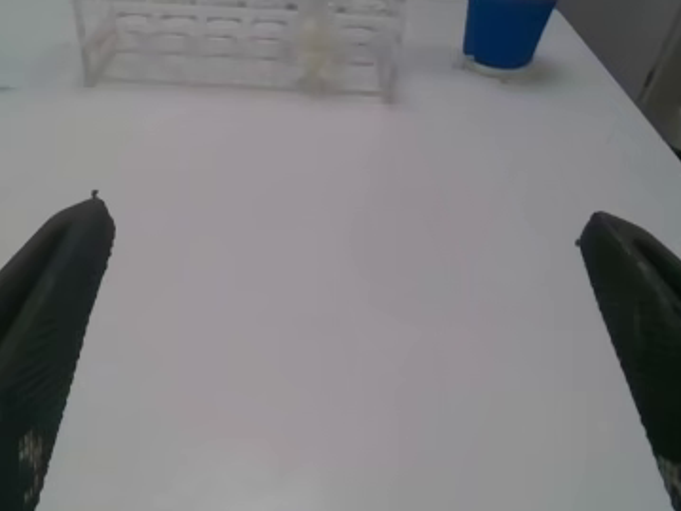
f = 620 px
<question>By what amount is the spot at (279,8) deeper than the spot at (277,426)? A rough figure will do. Don't use digits.</question>
<answer>Twenty-two centimetres</answer>
<question>Tell me how far into the scene the spot at (655,171) sits, measured from the camera. A rough figure will do. Don't use digits.</question>
<answer>Forty-four centimetres</answer>
<question>What distance separates the spot at (644,44) from the camera? A rough figure will do. Don't use digits.</question>
<answer>One hundred fifty-six centimetres</answer>
<question>Estimate the true distance between the spot at (644,44) and the spot at (655,171). A rough figure will do. Don't use digits.</question>
<answer>One hundred thirty-three centimetres</answer>
<question>what is the distance from camera to the spot at (353,314) minus the distance to the spot at (69,415)
A rough figure will do. Don't use digits.</question>
<answer>Six centimetres</answer>
<question>distance camera the spot at (541,209)
A rough figure will do. Don't use digits.</question>
<answer>Thirty-nine centimetres</answer>
<question>how far the spot at (353,314) from the spot at (279,8)
A rough figure will do. Don't use digits.</question>
<answer>Twenty-eight centimetres</answer>
